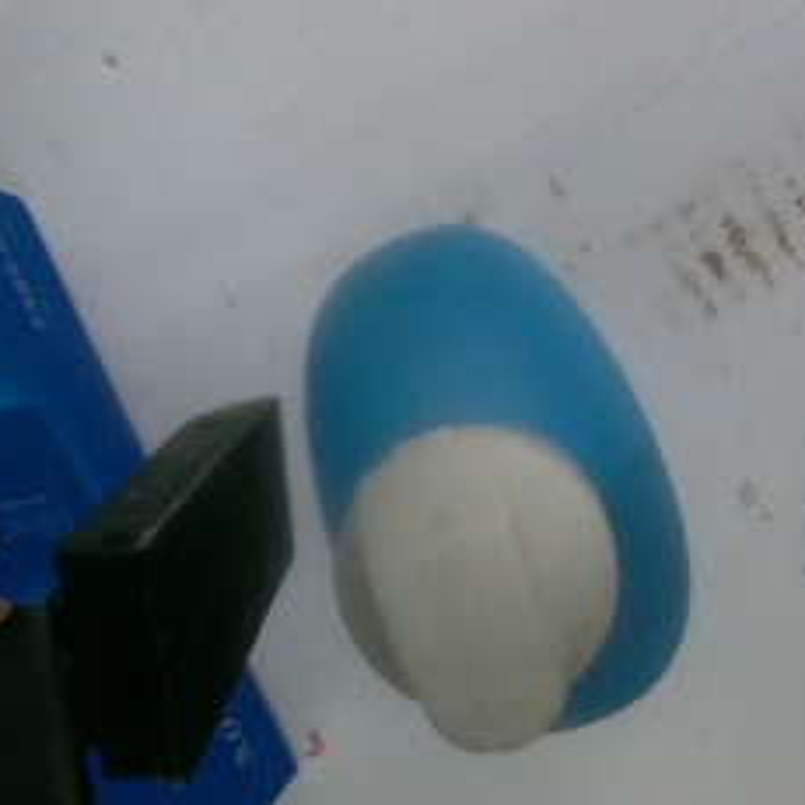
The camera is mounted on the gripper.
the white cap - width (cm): 3.2
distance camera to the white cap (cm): 7.7
